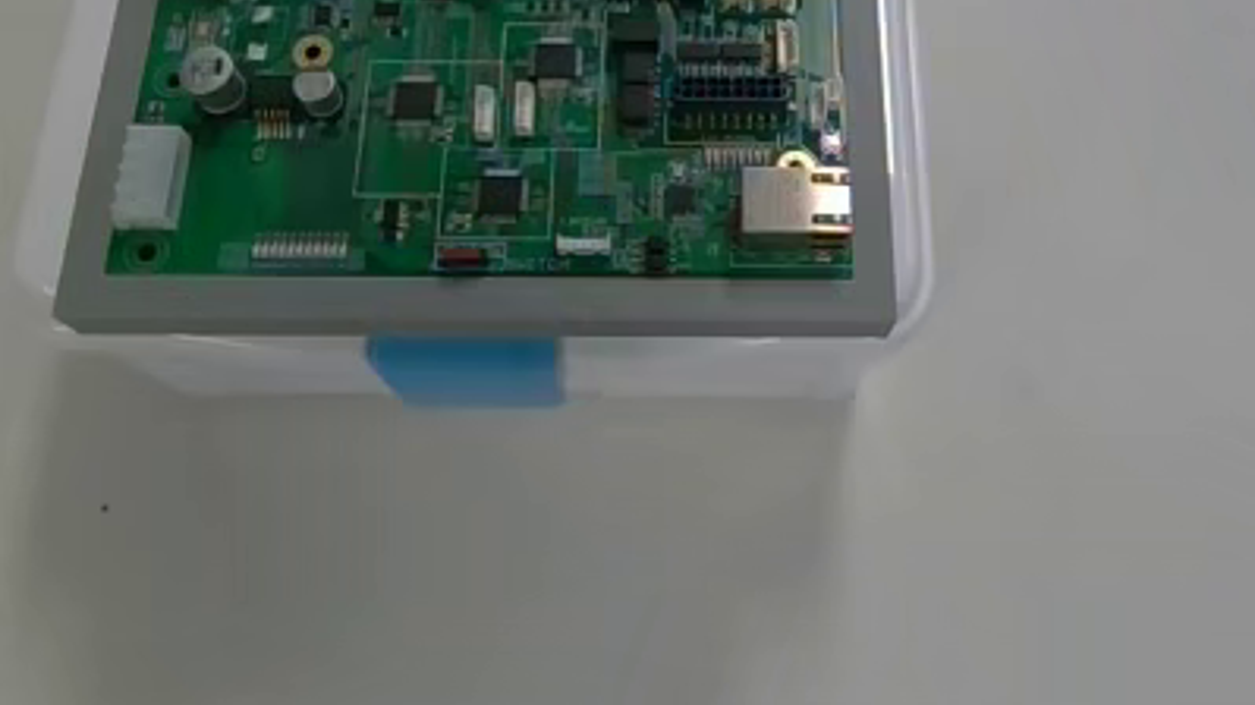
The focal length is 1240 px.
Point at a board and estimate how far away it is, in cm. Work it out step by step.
Pixel: (627, 89)
Opposite edges: (156, 24), (839, 28)
Size in pixels = sqrt((839 - 156)**2 + (28 - 24)**2) = 683 px
True size ~ 16.9 cm
Distance = focal length * true size / size in pixels = 1240 * 16.9 / 683 = 30.7 cm
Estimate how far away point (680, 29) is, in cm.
30.7
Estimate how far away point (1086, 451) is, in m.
0.415
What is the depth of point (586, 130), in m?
0.298
